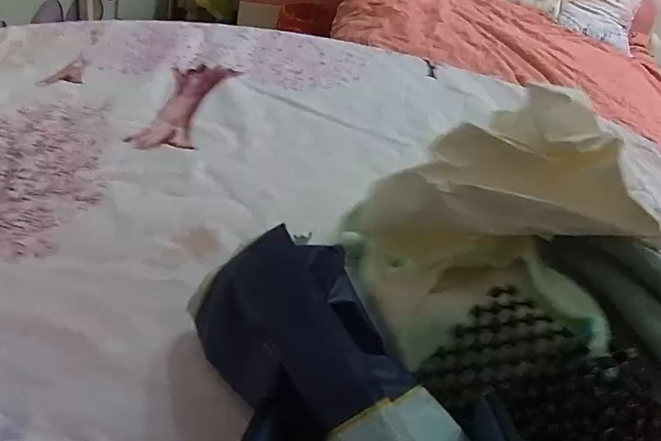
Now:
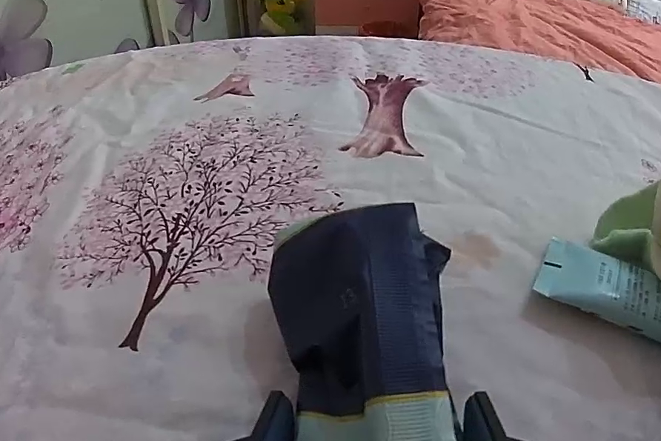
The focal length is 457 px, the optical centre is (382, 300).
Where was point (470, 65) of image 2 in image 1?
[299, 56]
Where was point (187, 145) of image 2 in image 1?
[9, 131]
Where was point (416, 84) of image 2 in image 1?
[229, 75]
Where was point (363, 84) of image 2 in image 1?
[181, 74]
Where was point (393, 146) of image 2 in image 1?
[171, 138]
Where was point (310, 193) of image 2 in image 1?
[80, 183]
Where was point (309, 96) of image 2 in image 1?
[124, 85]
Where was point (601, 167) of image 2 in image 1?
[387, 164]
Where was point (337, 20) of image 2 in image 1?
out of view
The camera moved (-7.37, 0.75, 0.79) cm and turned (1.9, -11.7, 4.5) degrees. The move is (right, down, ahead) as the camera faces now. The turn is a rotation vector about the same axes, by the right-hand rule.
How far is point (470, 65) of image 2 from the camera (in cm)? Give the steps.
In image 1: (299, 56)
Lens distortion: too large to triangulate
Estimated depth ≈ 29.0 cm
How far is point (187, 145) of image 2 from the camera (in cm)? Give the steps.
In image 1: (9, 131)
Lens distortion: too large to triangulate
Estimated depth ≈ 21.2 cm
